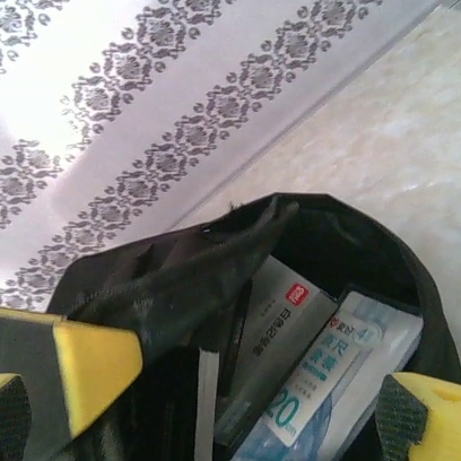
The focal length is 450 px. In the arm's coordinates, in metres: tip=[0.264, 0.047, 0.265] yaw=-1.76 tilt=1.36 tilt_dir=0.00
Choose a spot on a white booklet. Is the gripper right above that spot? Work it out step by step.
White booklet: at (286, 303)
Spot straight below the gripper: below the picture
Gap right in the picture ≈ -0.056 m
Gap up in the picture ≈ 0.142 m
Picture right, in the arm's axes = (cos(yaw), sin(yaw)) = (cos(-1.76), sin(-1.76)) = (-0.188, -0.982)
Picture up, in the arm's axes = (-sin(yaw), cos(yaw)) = (0.982, -0.188)
Move = gap right · picture right + gap up · picture up = -0.056 · (-0.188, -0.982) + 0.142 · (0.982, -0.188) = (0.150, 0.028) m
New position = tip + move = (0.264, 0.047) + (0.150, 0.028) = (0.414, 0.075) m
Length of the move = √(0.150² + 0.028²) = 0.153 m
Lined up (within 0.02 m)? 0.153 ≥ 0.02, so no
